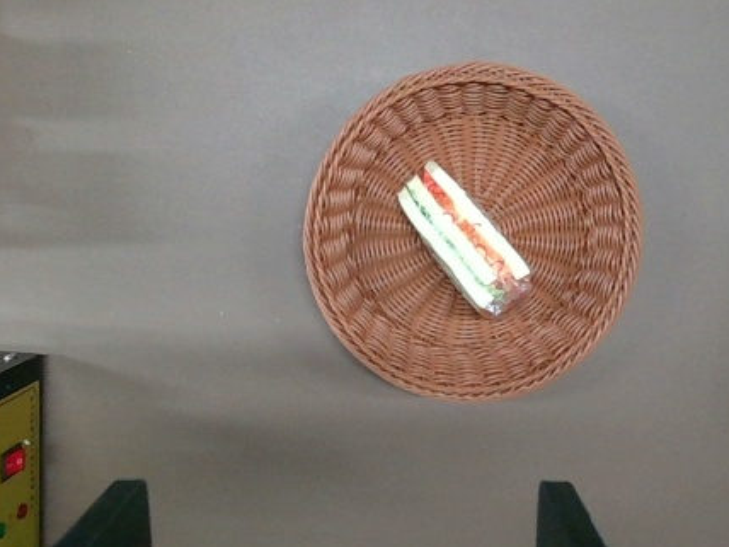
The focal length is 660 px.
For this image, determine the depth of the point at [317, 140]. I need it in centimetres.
62.1 centimetres

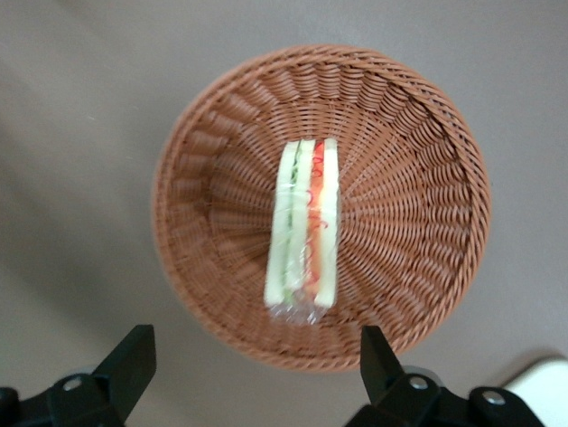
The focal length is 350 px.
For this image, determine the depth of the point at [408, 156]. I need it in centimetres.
32.9 centimetres

